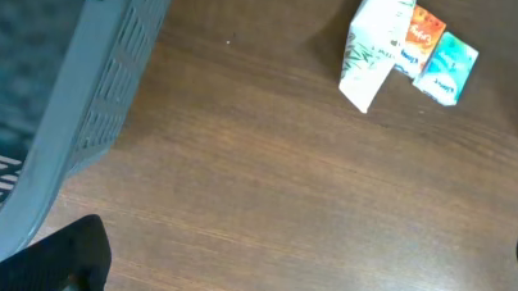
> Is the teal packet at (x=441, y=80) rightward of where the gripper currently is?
yes
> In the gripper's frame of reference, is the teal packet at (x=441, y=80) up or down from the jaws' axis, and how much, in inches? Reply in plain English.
For the arm to point straight at the teal packet at (x=441, y=80), its up/down shift in the end effector's frame is 5.2 inches down.
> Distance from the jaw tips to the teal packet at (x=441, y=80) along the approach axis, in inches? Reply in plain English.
The teal packet at (x=441, y=80) lies ahead of the gripper tips, along the gripper axis, by 14.7 inches.
